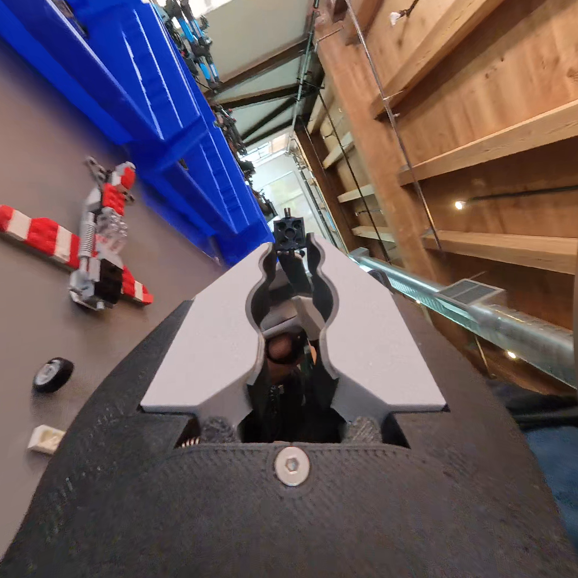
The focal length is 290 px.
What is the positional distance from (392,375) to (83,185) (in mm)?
273

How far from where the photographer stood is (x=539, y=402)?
1.124 ft

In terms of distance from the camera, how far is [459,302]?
341.0 cm

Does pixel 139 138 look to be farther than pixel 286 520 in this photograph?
Yes

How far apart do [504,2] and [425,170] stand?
6.167ft

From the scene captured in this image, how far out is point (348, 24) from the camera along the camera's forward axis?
159.24 inches

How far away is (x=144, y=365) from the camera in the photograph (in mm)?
75

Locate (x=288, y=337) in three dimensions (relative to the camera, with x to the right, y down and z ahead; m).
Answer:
(0.000, 0.041, 0.257)

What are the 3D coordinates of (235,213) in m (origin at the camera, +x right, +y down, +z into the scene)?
(-0.099, -0.142, 0.528)

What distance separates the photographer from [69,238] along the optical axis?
0.18 metres

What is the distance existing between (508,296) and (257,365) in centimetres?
500.2

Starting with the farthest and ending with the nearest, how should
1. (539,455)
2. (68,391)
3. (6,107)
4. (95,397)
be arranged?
1. (539,455)
2. (6,107)
3. (68,391)
4. (95,397)

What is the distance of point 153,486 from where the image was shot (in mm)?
50

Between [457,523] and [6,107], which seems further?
[6,107]

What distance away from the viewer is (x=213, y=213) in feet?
1.44

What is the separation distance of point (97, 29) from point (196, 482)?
0.58 m

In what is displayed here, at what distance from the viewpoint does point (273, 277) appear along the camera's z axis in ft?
0.42

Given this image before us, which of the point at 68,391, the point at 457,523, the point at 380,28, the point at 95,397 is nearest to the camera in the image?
the point at 457,523

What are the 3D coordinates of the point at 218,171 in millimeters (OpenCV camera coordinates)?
(-141, -234, 558)

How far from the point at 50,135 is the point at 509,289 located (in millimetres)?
4926

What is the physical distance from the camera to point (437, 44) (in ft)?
9.00

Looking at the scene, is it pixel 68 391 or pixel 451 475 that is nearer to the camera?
pixel 451 475

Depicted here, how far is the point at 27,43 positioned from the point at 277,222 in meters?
0.27
